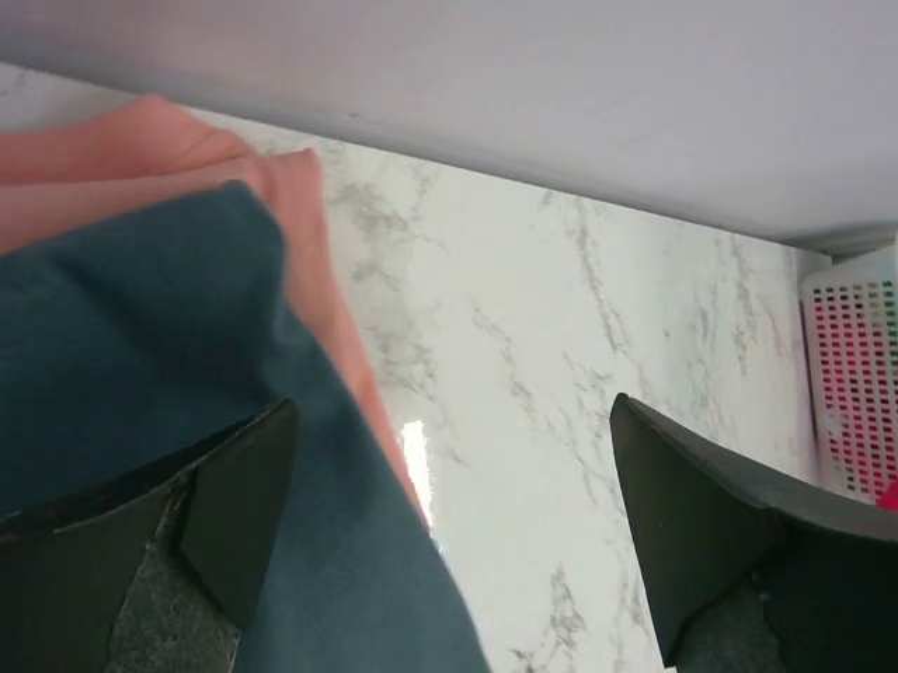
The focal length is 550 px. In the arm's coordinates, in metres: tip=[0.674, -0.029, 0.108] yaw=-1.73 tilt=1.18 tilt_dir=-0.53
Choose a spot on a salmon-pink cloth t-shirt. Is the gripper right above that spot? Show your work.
Salmon-pink cloth t-shirt: pixel (145, 153)
Spot straight below the gripper: (310, 413)
Offset right in the picture ~ -0.067 m
Offset up in the picture ~ 0.076 m
Picture right, in the arm's axes = (cos(yaw), sin(yaw)) = (cos(-1.73), sin(-1.73)) = (-0.159, -0.987)
Picture up, in the arm's axes = (-sin(yaw), cos(yaw)) = (0.987, -0.159)
Move = offset right * picture right + offset up * picture up = -0.067 * (-0.159, -0.987) + 0.076 * (0.987, -0.159) = (0.086, 0.054) m
Target = tip + move = (0.674, -0.029) + (0.086, 0.054) = (0.760, 0.025) m
Distance to move = sqrt(0.086**2 + 0.054**2) = 0.102 m
Lined up (within 0.02 m)? 0.102 >= 0.02, so no
